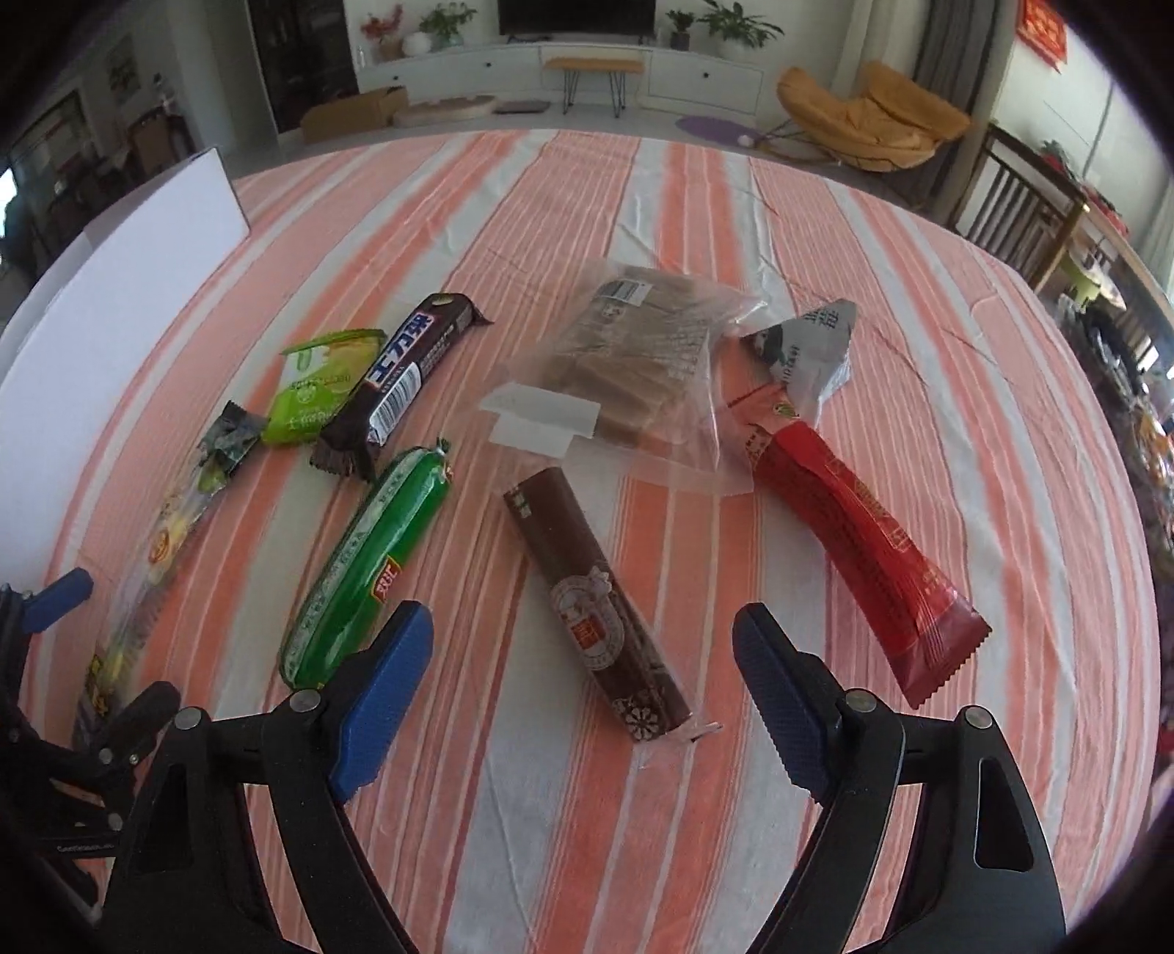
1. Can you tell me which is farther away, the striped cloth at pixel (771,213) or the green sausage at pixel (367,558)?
the striped cloth
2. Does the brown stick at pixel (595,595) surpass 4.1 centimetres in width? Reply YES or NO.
NO
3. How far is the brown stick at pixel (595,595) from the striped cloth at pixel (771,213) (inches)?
12.1 inches
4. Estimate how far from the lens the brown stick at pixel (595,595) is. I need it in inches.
4.9 inches
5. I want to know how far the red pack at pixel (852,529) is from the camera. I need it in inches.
4.9 inches
